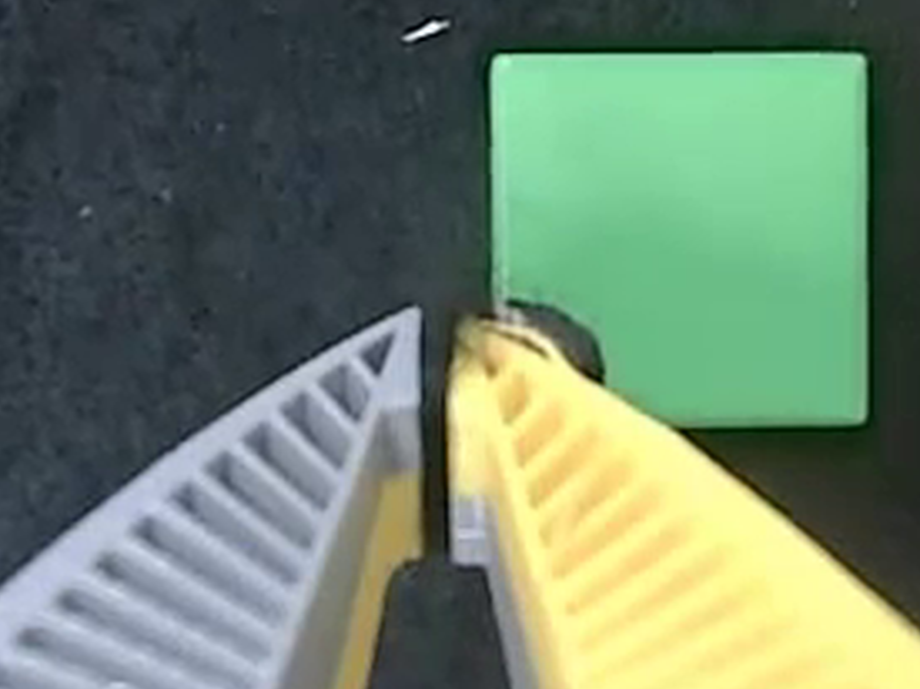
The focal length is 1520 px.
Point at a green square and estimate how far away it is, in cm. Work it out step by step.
Pixel: (680, 229)
Endpoints: (493, 240), (868, 240)
Size in pixels = 868 - 493 = 375 px
Physical size ~ 3.5 cm
Depth = focal length * physical size / size in pixels = 1520 * 3.5 / 375 = 14.2 cm
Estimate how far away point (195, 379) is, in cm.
15.1
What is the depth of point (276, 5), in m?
0.151
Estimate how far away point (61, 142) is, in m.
0.151
